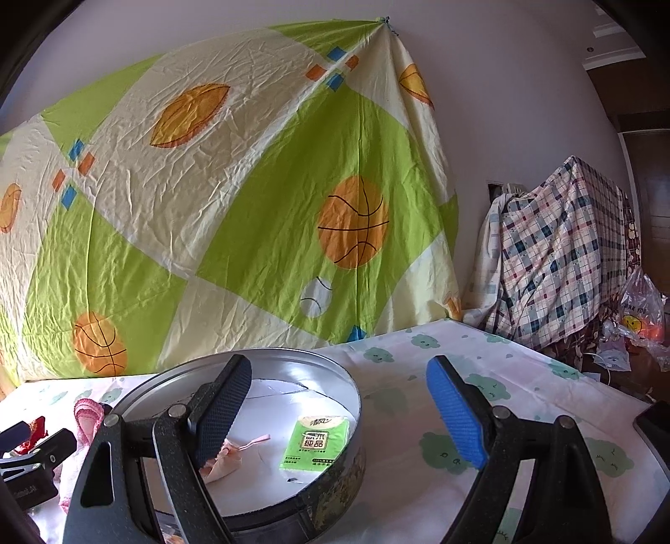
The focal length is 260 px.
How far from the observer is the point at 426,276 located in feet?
1.540

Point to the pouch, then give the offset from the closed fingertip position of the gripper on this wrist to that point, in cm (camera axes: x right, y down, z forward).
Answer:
(225, 459), offset (-10.2, 11.9, 4.9)

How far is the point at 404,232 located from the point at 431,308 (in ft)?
0.533

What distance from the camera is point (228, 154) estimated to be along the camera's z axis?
0.356m

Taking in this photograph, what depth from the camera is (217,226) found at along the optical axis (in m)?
0.371

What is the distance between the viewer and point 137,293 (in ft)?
1.124

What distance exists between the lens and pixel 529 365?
0.276 metres

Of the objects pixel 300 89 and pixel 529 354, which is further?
pixel 300 89

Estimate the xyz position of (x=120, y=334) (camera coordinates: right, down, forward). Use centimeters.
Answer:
(-40.1, 8.6, 34.3)

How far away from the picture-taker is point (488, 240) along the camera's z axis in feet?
1.649

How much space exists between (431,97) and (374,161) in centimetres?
26.0

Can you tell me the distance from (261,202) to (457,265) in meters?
0.425

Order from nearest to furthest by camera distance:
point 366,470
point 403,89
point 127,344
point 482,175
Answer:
point 366,470, point 127,344, point 403,89, point 482,175

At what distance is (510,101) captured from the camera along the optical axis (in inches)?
20.43

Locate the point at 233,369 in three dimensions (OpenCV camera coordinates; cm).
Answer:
(-4.5, 3.5, 10.1)

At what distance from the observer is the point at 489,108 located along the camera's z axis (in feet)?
1.657

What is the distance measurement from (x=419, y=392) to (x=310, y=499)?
21.5 centimetres

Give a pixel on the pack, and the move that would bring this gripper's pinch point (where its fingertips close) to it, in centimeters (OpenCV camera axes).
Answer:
(315, 443), offset (-2.0, 9.3, 5.7)

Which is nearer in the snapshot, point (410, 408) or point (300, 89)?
point (410, 408)

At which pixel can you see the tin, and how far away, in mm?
(335, 376), 276 mm
